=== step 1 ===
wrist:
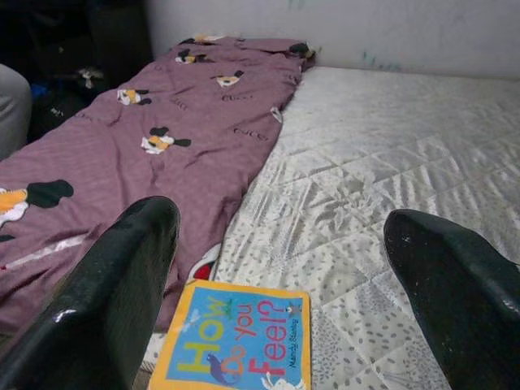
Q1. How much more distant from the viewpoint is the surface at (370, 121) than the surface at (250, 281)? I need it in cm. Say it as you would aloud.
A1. Forty-six centimetres

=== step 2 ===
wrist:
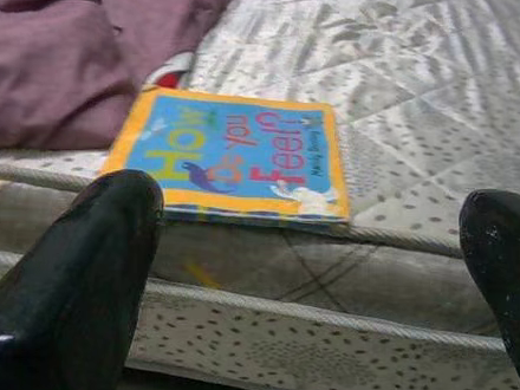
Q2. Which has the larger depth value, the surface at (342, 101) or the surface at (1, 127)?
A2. The surface at (342, 101)

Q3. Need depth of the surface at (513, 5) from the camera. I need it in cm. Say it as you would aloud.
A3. Seventy-five centimetres

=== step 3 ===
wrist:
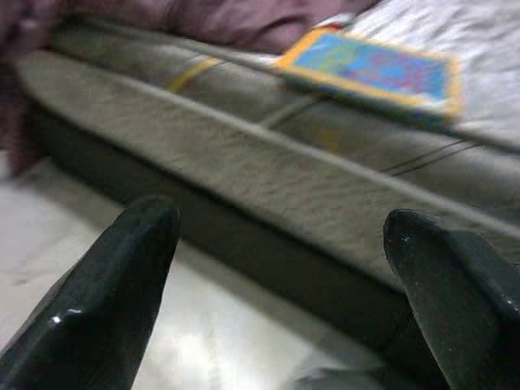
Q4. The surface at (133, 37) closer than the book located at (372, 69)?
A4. Nope

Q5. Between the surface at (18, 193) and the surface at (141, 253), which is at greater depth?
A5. The surface at (18, 193)

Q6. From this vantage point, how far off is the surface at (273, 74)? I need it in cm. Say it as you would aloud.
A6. Thirty-eight centimetres

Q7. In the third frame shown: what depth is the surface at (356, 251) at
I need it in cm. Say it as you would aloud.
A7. Forty-four centimetres

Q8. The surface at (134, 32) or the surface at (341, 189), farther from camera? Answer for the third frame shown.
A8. The surface at (134, 32)

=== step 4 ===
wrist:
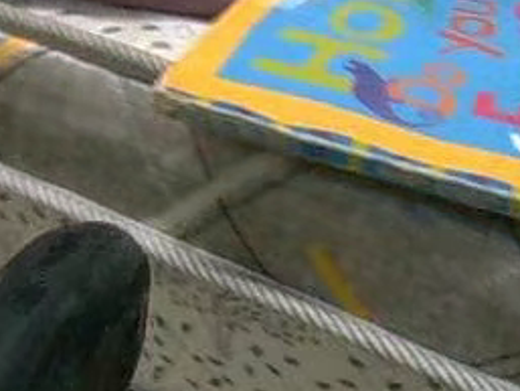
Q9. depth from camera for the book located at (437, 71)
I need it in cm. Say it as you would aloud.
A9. Thirty-three centimetres

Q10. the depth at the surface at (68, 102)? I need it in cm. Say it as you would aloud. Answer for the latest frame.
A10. Thirty-eight centimetres

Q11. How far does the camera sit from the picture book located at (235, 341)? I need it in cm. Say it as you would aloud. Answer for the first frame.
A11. Forty-four centimetres

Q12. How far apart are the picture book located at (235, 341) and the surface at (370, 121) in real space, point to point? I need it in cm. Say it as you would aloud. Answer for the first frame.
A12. Seventy-eight centimetres

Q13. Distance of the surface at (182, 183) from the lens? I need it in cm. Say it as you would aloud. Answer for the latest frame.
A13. Thirty-five centimetres

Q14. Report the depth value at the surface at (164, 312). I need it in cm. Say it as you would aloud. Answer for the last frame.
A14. Forty centimetres

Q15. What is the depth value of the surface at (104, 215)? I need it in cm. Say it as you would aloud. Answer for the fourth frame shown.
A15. Thirty-eight centimetres

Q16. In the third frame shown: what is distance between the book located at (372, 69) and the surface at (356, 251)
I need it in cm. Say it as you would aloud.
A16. Twenty-three centimetres

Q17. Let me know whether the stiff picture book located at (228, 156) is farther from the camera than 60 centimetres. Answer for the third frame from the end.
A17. Nope

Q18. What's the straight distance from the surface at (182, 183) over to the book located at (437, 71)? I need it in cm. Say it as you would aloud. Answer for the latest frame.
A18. Twelve centimetres

